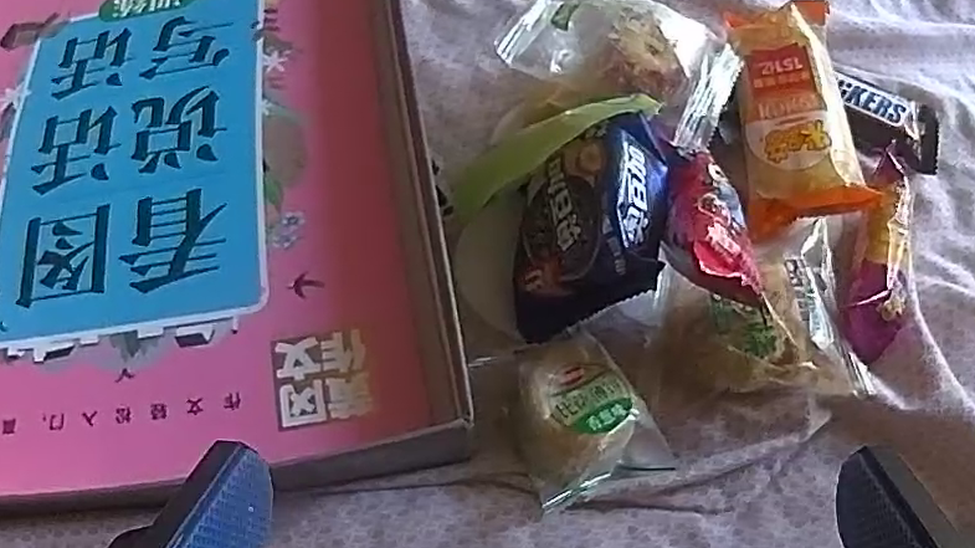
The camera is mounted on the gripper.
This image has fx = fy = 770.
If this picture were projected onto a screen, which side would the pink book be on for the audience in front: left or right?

left

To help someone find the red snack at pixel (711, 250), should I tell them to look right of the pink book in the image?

yes

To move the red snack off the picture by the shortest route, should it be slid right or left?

right

